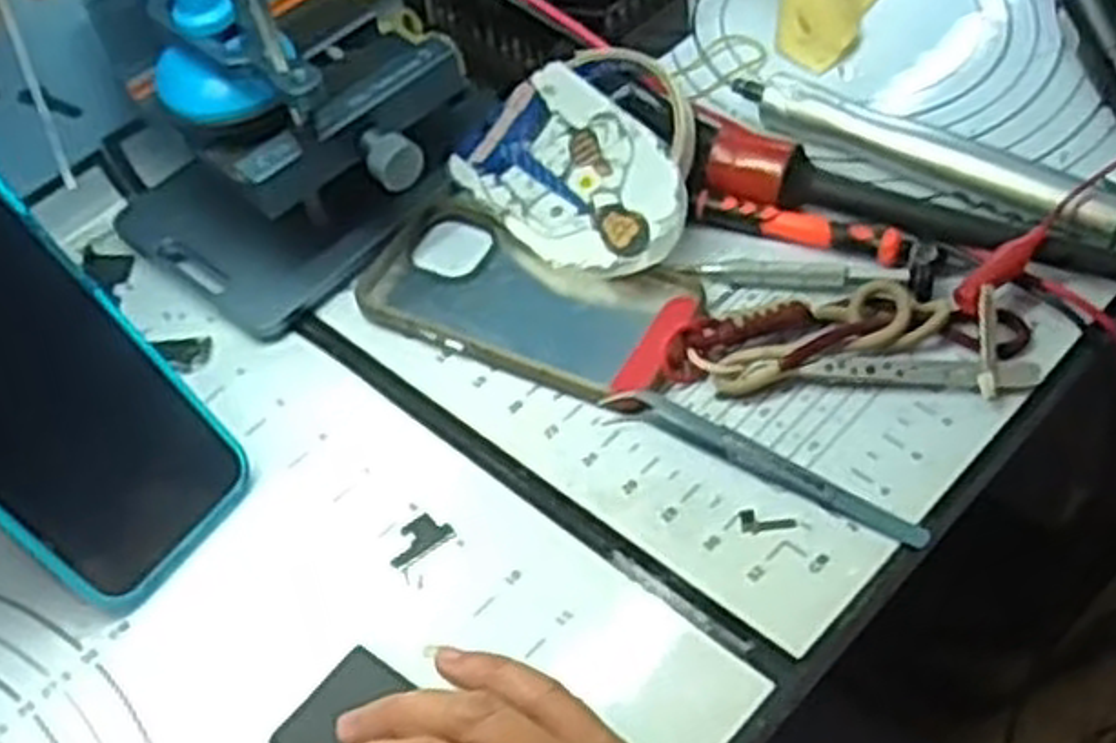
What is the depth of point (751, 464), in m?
0.45
